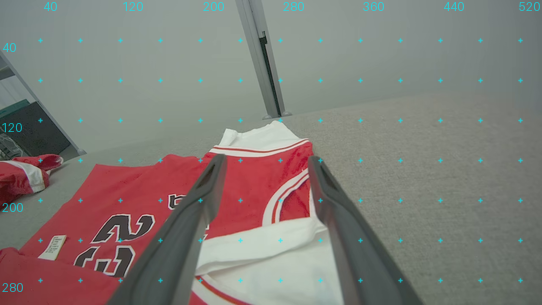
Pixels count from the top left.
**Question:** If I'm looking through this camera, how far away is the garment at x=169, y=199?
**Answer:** ~26.8 cm

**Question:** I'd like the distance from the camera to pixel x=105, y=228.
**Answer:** ~25.1 cm

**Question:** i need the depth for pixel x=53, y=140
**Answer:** ~164.5 cm

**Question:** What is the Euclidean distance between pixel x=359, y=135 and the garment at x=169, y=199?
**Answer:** ~27.3 cm

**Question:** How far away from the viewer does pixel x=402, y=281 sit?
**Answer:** ~5.3 cm

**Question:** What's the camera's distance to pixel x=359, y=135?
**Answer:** ~29.3 cm

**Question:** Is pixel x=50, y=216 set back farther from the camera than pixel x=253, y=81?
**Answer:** no

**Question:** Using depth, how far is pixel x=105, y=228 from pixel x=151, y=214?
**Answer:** ~6.3 cm

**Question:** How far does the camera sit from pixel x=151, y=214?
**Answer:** ~25.2 cm

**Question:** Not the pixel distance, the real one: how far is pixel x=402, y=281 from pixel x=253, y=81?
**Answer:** ~67.0 cm

